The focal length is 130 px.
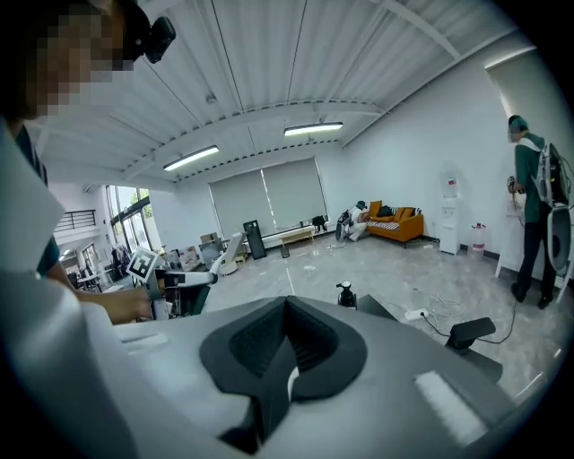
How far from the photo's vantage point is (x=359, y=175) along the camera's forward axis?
3.974 meters

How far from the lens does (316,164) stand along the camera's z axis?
14.501 feet

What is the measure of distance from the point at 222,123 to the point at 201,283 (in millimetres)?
2771

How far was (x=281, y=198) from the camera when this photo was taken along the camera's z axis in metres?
4.511

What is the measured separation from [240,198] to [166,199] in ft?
9.541

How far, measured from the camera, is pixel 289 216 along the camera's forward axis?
4.638 m

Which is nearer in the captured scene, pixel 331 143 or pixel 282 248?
pixel 282 248

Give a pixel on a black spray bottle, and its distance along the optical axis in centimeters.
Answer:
(345, 293), 46.2 centimeters

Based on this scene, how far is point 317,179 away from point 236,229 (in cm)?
333.0

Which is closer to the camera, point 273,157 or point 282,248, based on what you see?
point 282,248

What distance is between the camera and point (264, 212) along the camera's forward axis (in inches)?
178.24

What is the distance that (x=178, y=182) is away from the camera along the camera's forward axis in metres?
3.949

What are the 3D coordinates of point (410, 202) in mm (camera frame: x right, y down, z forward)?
(2793, -607, 2422)

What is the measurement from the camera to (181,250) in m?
3.687

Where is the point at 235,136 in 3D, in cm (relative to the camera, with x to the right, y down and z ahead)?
(-114.3, -206.2, 259.4)

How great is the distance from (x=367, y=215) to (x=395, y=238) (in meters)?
1.168

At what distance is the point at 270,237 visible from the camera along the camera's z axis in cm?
452.8

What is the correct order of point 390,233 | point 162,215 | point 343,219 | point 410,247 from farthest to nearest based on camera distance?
point 162,215, point 343,219, point 390,233, point 410,247
